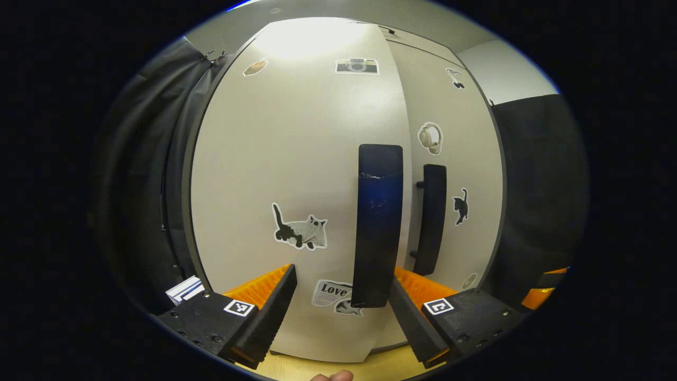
[request] How wide is the tall black bar handle at (379, 165) from the gripper's point of view?
[reply] I'd estimate 3.1 centimeters.
[request] In this picture, how far from the camera is the tall black bar handle at (379, 165)?
[reply] Around 11.3 centimeters.
